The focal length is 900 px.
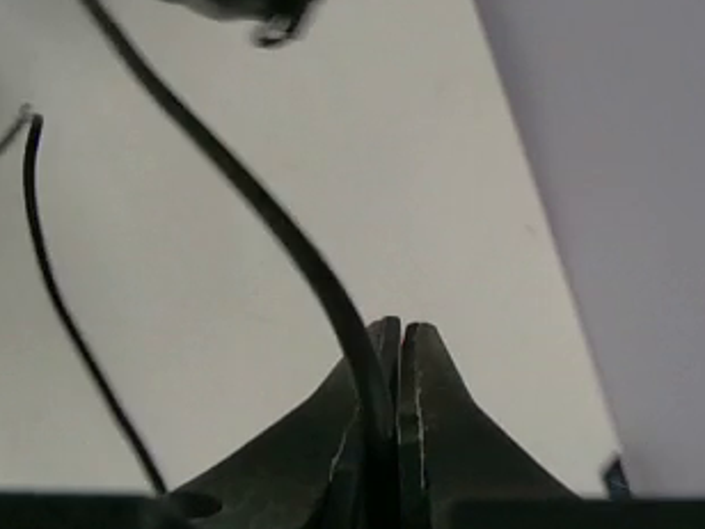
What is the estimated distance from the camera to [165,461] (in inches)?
17.75

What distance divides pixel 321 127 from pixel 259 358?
5.56 inches

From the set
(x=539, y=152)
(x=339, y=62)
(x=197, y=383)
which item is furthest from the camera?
(x=539, y=152)

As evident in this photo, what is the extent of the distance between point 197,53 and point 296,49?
0.07 m

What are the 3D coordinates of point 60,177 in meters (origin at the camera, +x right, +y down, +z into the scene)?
(-0.133, -0.041, 0.426)

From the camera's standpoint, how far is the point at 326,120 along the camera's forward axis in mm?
534

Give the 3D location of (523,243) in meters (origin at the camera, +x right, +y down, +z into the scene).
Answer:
(0.126, -0.015, 0.653)

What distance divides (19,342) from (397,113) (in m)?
0.27

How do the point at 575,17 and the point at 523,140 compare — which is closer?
the point at 575,17

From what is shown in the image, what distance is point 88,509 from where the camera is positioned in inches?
1.39

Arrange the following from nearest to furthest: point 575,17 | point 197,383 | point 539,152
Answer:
point 197,383, point 575,17, point 539,152

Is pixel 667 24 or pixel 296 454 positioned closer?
pixel 296 454

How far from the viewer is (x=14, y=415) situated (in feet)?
1.33

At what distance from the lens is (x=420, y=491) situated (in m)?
0.08

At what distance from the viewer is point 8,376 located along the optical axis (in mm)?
405

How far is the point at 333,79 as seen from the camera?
0.54 m

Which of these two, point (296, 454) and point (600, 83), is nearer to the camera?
point (296, 454)

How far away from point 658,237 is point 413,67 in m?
0.22

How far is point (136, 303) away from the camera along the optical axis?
0.45m

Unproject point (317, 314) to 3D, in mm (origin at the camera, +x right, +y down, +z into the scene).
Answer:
(-19, 28, 520)

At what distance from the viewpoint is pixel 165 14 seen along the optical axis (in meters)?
0.47

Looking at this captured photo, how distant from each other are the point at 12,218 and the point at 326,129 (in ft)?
0.63

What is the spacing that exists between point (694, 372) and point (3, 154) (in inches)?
19.64
